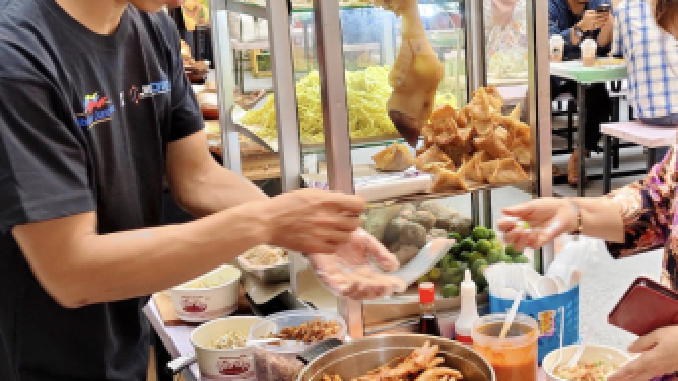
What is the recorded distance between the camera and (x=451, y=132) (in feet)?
7.14

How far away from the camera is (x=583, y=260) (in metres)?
2.05

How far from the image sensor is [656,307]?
4.76 ft

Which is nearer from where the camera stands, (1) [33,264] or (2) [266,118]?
(1) [33,264]

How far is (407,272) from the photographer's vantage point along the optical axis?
210 centimetres

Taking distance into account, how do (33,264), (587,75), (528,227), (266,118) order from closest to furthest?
(33,264)
(528,227)
(266,118)
(587,75)

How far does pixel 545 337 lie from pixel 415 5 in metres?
0.87

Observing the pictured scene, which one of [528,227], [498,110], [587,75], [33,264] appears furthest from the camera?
[587,75]

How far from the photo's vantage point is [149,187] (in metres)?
1.86

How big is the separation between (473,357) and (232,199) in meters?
0.67

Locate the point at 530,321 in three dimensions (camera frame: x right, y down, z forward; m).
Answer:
(0.40, 0.28, 1.83)

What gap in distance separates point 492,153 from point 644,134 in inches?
152

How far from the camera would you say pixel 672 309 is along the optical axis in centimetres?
145

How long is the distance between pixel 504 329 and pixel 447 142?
22.2 inches

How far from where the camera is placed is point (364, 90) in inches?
87.0

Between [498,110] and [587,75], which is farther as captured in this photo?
[587,75]

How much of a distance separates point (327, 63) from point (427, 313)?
64 centimetres

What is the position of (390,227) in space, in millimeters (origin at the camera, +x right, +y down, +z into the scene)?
(131, 93, 2197)

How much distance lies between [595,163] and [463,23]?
230 inches

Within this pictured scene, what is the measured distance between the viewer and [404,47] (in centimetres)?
222

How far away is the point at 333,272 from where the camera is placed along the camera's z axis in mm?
1785

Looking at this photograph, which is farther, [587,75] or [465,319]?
[587,75]

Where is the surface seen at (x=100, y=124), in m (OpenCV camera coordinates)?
(-0.42, -0.12, 1.65)
